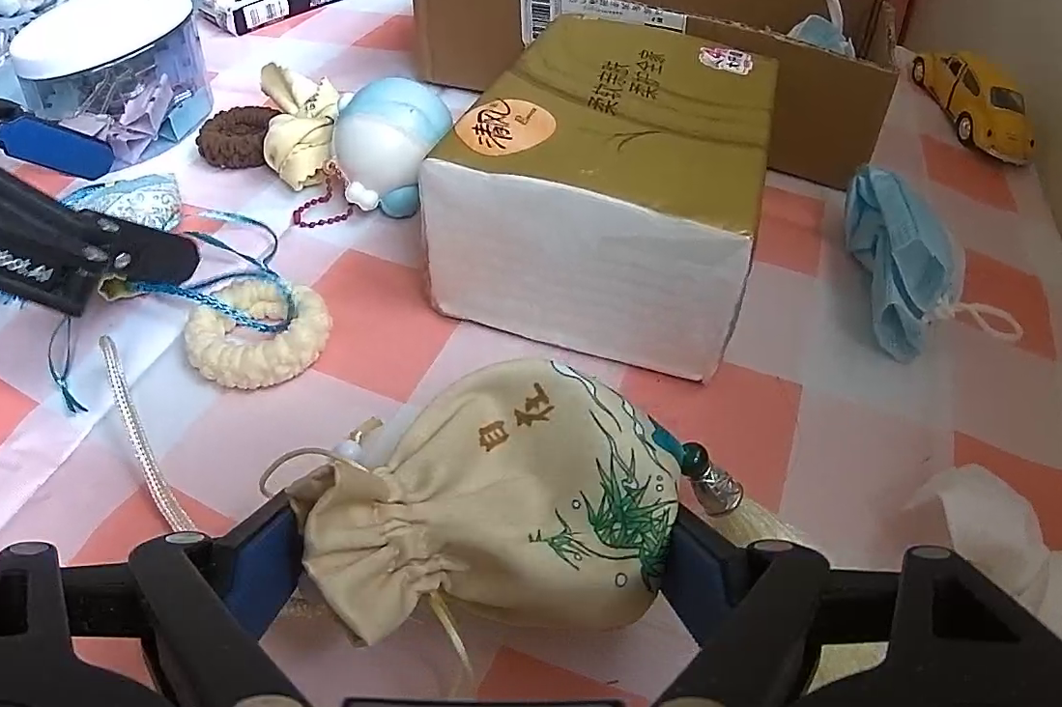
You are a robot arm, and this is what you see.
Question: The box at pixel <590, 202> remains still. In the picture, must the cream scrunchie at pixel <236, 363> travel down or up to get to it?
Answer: up

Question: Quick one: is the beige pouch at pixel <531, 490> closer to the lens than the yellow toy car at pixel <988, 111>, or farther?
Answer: closer

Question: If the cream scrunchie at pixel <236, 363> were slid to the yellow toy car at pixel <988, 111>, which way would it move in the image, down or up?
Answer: up

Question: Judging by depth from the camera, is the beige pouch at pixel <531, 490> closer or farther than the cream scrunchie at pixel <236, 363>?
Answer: closer

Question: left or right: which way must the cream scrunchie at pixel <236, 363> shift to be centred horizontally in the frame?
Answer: right

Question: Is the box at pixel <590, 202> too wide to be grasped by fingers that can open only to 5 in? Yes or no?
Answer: no

